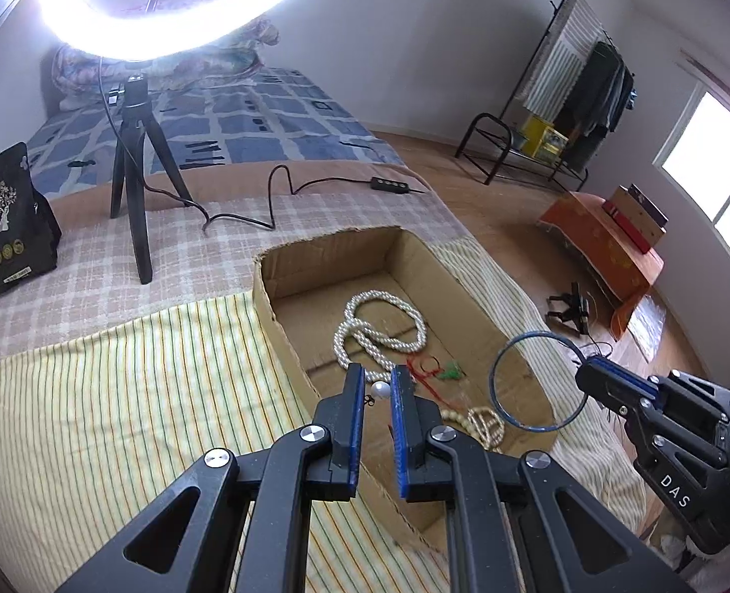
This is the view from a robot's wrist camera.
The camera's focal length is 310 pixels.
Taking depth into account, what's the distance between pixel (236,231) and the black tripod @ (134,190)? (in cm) 13.6
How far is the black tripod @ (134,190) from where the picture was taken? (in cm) 22.2
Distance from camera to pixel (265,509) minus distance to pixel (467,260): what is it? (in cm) -37.6
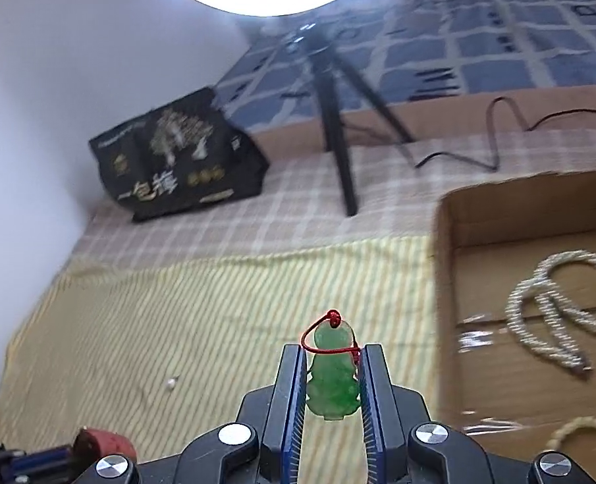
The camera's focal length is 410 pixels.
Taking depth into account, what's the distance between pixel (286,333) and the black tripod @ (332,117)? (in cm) 21.9
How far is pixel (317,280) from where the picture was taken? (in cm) 37.8
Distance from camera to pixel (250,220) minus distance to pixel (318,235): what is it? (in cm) 6.4
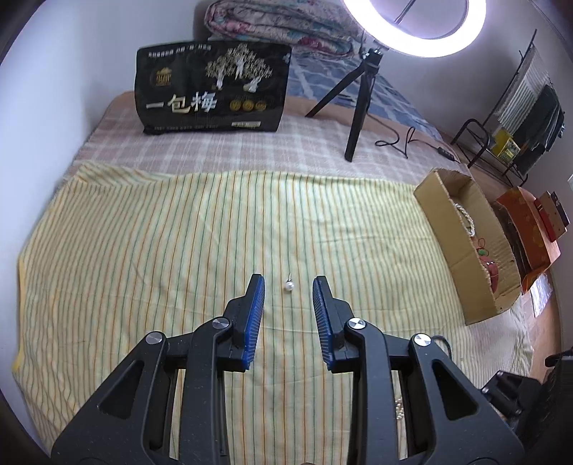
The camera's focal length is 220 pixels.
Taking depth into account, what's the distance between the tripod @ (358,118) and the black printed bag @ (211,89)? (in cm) 24.0
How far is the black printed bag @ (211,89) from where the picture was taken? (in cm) 26.8
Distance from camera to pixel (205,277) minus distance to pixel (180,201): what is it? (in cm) -3.7
